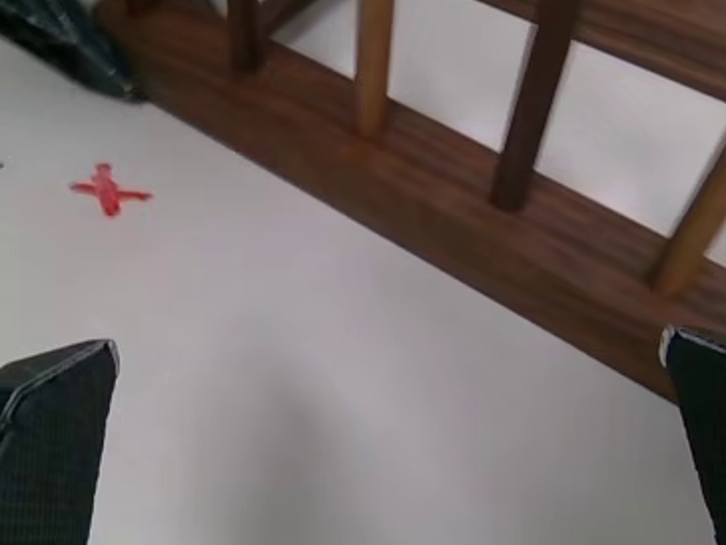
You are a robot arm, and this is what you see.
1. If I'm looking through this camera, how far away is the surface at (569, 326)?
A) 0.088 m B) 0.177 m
B
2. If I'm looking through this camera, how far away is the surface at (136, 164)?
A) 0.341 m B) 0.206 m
B
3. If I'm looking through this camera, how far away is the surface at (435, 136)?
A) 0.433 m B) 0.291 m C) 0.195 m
C
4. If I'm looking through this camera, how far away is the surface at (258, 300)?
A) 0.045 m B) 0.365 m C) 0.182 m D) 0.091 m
C
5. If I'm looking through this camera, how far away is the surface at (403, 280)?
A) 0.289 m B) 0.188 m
B
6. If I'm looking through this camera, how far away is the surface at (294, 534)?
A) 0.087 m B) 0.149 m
B
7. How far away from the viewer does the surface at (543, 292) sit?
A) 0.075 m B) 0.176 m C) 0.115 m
B
